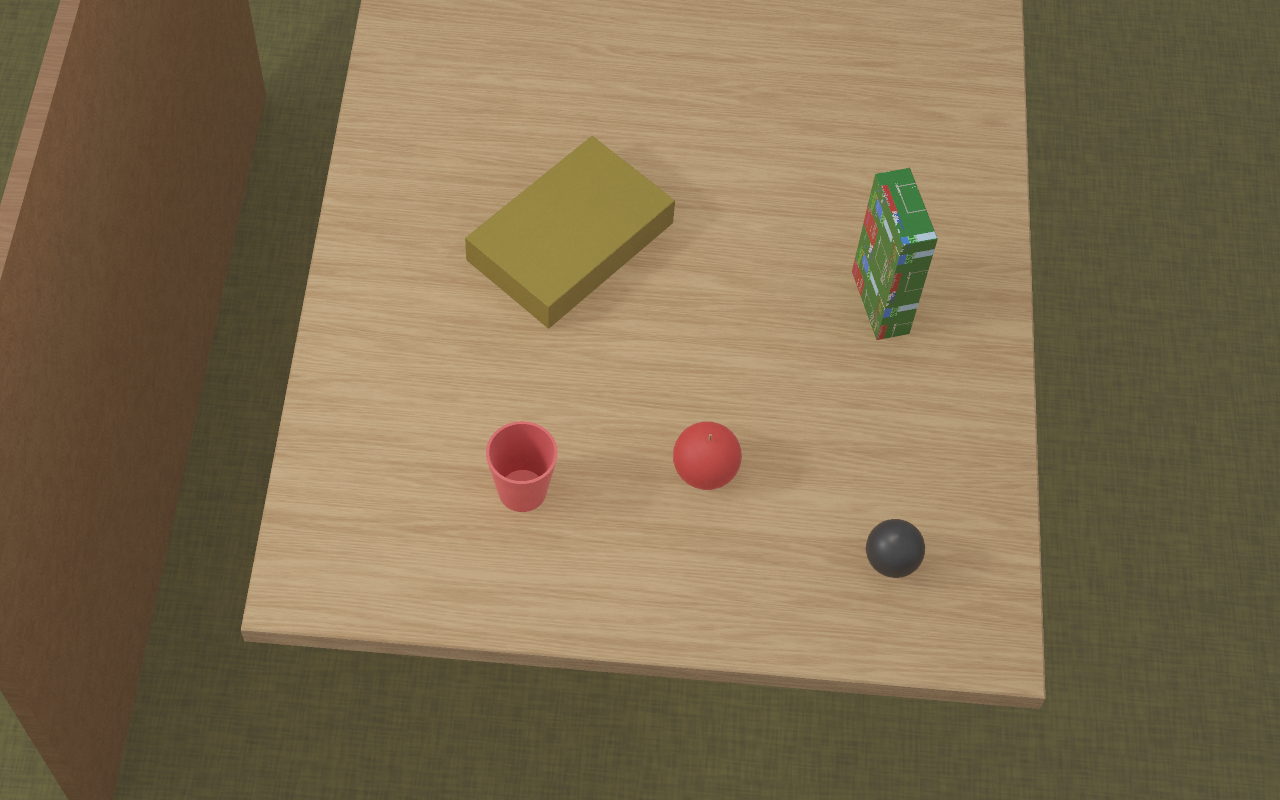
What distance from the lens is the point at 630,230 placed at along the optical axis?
2061 millimetres

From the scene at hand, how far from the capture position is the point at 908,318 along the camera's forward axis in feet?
6.667

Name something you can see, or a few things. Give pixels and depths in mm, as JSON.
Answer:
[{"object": "cup", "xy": [521, 464], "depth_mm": 1949}, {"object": "ball", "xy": [895, 548], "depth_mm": 1875}]

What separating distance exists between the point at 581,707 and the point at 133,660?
0.564 meters

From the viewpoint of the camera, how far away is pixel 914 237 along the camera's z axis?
1.912m

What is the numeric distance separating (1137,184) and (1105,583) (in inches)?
26.55

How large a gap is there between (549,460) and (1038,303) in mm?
1177

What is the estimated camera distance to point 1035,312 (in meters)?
2.855

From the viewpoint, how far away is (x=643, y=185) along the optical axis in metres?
2.091

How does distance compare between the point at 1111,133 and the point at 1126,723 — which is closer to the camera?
the point at 1126,723

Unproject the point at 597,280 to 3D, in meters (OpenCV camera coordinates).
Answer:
(-0.044, -0.124, 2.062)

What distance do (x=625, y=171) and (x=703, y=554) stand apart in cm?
43.7

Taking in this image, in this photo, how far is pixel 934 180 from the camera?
2164 mm

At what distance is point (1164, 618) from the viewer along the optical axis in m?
2.618

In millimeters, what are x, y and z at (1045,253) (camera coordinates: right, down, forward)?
(595, -215, 2909)

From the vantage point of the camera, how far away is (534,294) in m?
2.016

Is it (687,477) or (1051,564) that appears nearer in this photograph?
(687,477)

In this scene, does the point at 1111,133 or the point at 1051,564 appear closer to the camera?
the point at 1051,564
